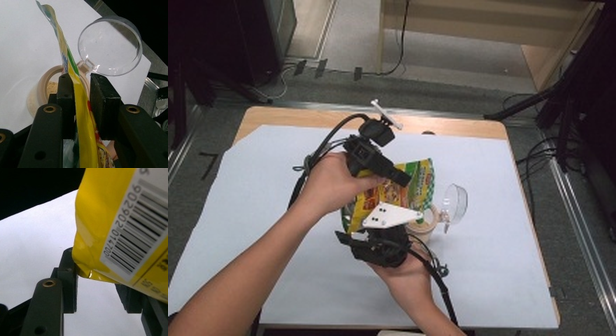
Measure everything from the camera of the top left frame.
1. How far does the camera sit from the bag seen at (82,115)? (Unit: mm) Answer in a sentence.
In this image, the depth of the bag seen at (82,115) is roughly 85 mm.
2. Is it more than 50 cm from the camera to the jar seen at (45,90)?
No
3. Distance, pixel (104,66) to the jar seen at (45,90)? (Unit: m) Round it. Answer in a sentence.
Measured in 3D, the distance from pixel (104,66) to the jar seen at (45,90) is 0.09 m.
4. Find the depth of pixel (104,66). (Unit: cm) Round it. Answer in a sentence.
Along the camera's viewing axis, pixel (104,66) is 21 cm out.
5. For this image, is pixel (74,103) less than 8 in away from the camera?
Yes
